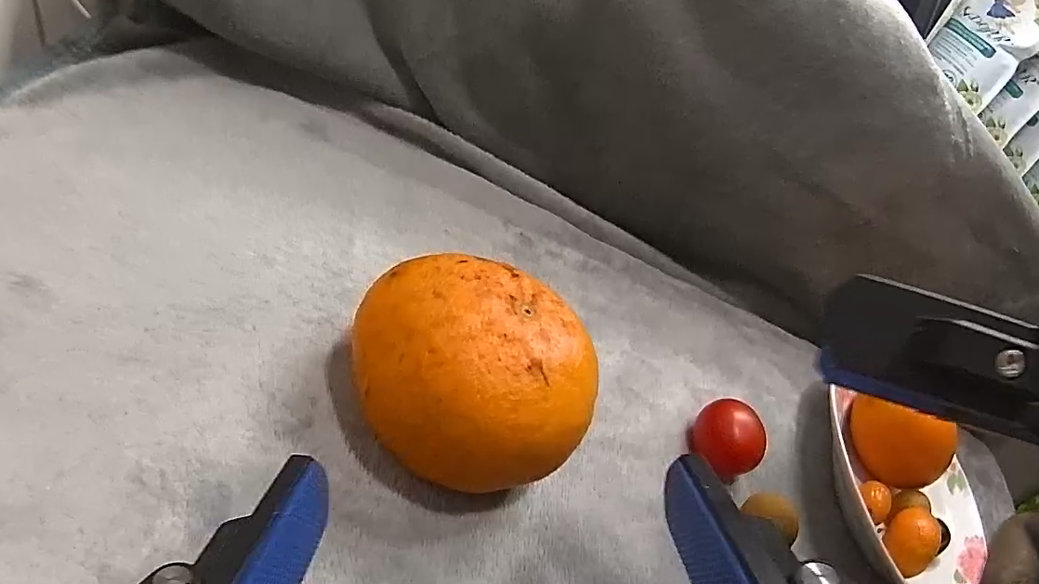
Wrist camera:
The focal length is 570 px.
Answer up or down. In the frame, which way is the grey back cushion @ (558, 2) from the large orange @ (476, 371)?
up
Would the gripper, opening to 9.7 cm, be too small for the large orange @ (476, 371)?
No.
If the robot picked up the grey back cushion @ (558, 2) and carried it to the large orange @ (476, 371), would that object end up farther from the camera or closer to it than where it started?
closer
